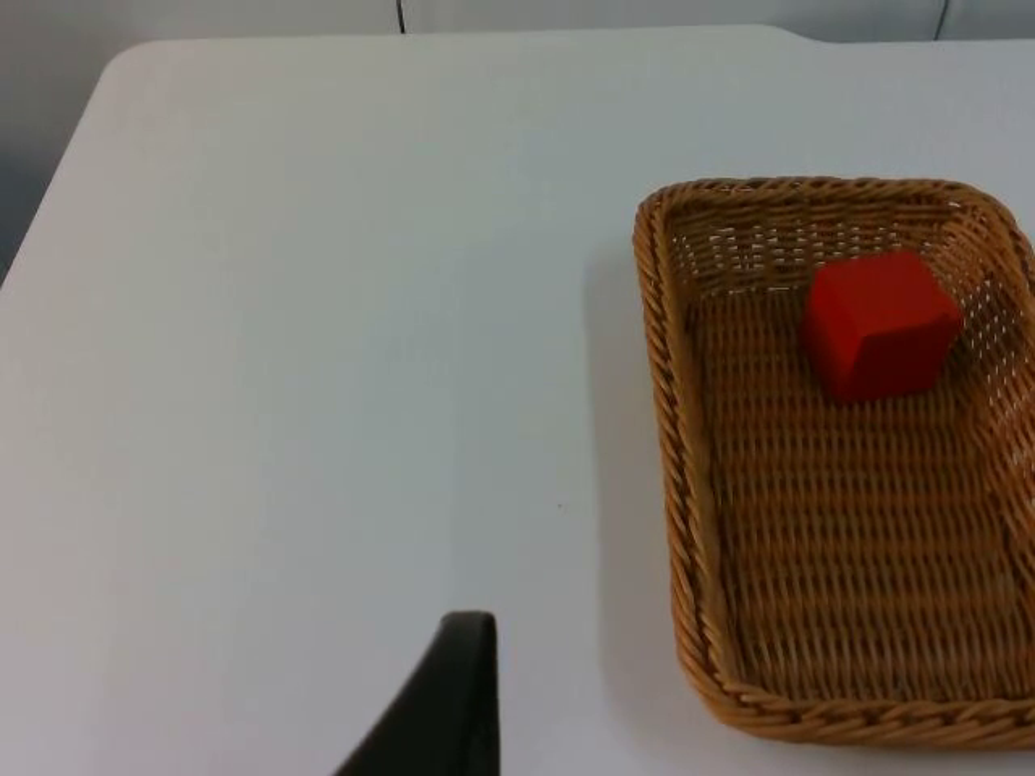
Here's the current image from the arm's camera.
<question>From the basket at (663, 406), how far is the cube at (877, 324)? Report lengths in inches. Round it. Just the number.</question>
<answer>4</answer>
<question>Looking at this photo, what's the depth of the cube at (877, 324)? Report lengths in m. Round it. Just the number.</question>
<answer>0.45</answer>
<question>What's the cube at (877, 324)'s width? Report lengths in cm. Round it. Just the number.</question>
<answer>7</answer>
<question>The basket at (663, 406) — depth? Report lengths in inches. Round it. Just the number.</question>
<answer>17</answer>
